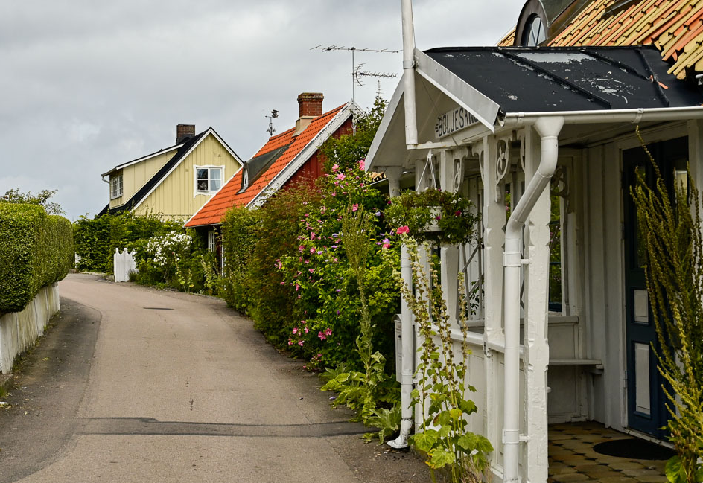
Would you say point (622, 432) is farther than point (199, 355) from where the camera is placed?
No

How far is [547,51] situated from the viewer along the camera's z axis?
6242 mm

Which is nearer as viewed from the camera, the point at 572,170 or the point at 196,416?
the point at 572,170

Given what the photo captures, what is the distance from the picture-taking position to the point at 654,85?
567 cm

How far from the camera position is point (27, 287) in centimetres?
1235

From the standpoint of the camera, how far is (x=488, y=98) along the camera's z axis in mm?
5344

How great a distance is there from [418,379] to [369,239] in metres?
2.72

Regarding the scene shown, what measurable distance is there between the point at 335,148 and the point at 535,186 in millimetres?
15146

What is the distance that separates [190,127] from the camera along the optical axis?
174ft

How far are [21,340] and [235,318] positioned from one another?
7.23 metres

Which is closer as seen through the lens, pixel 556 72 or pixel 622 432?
pixel 556 72

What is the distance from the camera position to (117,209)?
160 feet

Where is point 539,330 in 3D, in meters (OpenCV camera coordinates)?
(1.21, 0.57, 5.57)

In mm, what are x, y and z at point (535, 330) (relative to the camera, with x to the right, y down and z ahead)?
(1182, 573, 5571)

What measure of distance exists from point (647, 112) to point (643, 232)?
0.84m

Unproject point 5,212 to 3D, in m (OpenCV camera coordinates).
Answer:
(-5.03, -0.42, 12.32)

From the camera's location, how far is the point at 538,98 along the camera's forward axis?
536 centimetres

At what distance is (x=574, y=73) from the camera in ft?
19.1

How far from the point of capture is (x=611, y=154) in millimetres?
7493

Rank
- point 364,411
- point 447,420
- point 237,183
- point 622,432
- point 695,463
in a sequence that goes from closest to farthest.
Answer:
1. point 695,463
2. point 447,420
3. point 622,432
4. point 364,411
5. point 237,183

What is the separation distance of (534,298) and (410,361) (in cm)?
299

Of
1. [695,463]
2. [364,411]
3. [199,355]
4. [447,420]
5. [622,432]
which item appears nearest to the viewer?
[695,463]

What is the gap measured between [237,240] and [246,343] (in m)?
5.87
